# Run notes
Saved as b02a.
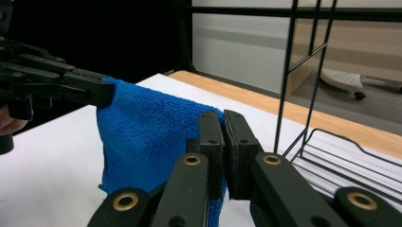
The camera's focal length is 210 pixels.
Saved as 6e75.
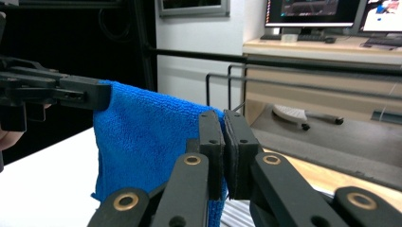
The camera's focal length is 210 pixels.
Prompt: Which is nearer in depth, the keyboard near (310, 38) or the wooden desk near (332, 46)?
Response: wooden desk

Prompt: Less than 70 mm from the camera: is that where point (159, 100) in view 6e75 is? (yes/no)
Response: No.

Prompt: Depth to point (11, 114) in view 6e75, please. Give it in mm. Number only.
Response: 163

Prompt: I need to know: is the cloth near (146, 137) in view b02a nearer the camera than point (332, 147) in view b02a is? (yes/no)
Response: Yes.

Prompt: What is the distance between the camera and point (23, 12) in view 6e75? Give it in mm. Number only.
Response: 1080

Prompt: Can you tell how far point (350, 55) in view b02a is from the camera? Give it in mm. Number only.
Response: 1165

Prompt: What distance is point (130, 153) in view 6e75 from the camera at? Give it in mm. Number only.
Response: 185

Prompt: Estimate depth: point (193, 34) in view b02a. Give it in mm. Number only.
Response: 1822

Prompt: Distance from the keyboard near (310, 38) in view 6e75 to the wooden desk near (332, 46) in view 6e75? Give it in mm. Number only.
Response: 272

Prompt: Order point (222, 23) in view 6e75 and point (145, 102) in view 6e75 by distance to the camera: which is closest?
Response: point (145, 102) in view 6e75

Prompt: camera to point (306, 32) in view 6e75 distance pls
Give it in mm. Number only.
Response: 1586

